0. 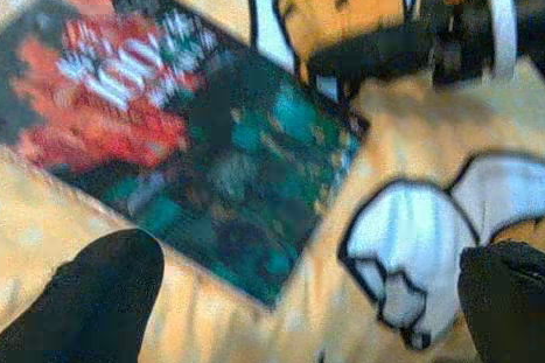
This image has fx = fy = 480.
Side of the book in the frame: left.
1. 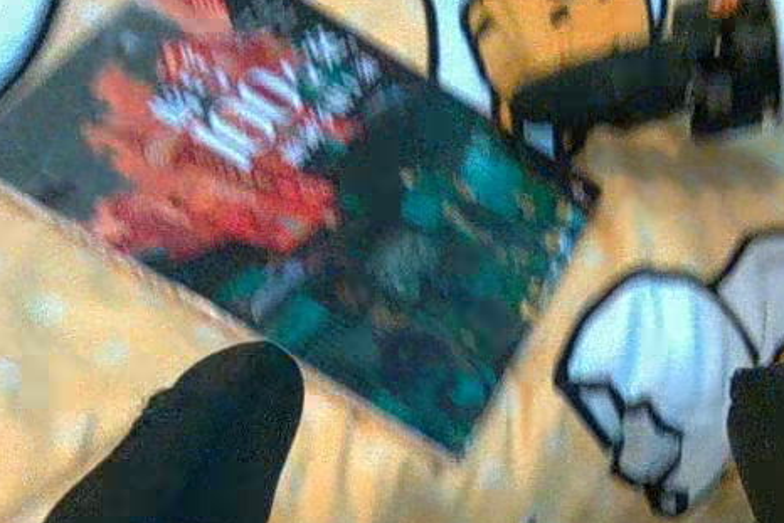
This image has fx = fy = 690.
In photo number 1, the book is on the left.
